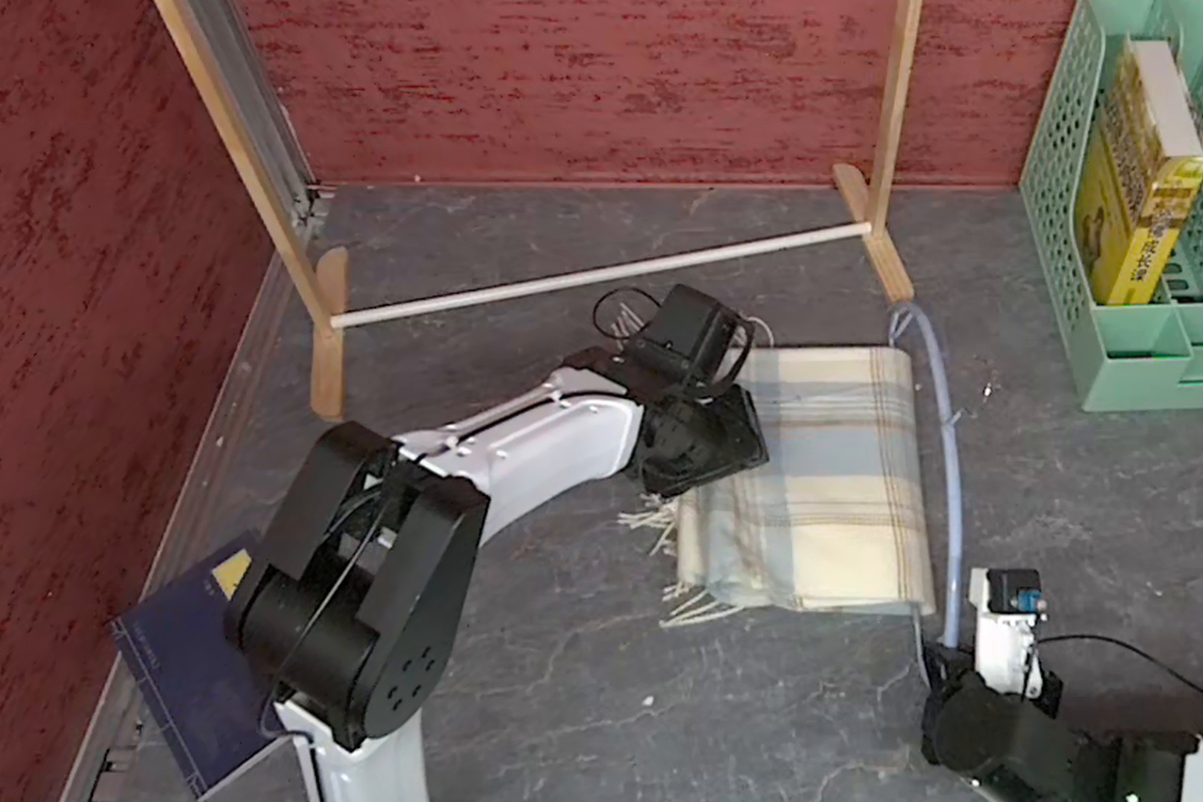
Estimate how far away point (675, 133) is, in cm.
121.3
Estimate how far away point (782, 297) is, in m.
1.15
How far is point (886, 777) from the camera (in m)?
0.83
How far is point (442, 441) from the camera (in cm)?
55.4
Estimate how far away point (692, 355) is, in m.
0.78
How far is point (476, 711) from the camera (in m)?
0.86
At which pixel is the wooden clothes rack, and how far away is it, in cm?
(335, 322), 108.2 cm
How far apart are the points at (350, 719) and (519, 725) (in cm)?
39.7
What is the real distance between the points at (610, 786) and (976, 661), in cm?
30.5
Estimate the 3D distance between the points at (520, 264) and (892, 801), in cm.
66.2
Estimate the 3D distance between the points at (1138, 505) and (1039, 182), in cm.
38.0
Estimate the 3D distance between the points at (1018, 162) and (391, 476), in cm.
88.4
